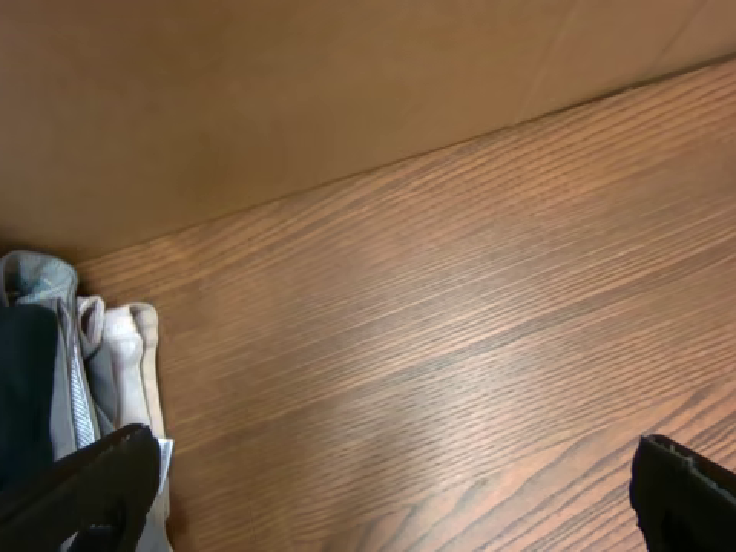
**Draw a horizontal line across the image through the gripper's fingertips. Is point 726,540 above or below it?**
below

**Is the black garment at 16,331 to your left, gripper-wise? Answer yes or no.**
yes

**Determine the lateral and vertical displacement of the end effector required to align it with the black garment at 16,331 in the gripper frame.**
left 204 mm, down 70 mm

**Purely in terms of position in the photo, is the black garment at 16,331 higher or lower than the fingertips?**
higher

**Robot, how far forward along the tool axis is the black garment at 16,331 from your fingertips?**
about 153 mm

